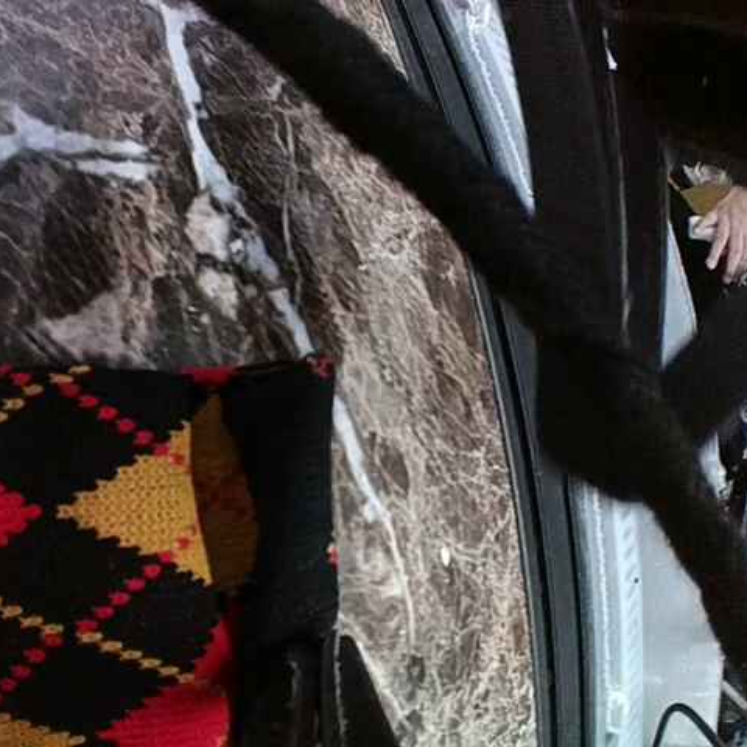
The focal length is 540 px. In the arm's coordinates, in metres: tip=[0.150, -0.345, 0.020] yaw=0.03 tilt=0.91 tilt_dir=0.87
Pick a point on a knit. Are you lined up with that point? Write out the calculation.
Knit: at (47, 540)
Going straight down, the gripper lands at: (283, 647)
Error right in the image ≈ -0.049 m
Error up in the image ≈ 0.024 m
Image right, in the arm's axes = (cos(yaw), sin(yaw)) = (cos(0.03), sin(0.03)) = (1.000, 0.030)
Image up, in the arm's axes = (-sin(yaw), cos(yaw)) = (-0.030, 1.000)
Move = error right × image right + error up × image up = -0.049 × (1.000, 0.030) + 0.024 × (-0.030, 1.000) = (-0.050, 0.023) m
Target = tip + move = (0.150, -0.345) + (-0.050, 0.023) = (0.100, -0.322) m
Length of the move = √((-0.050)² + 0.023²) = 0.055 m
Lined up (within 0.02 m)? 0.055 ≥ 0.02, so no
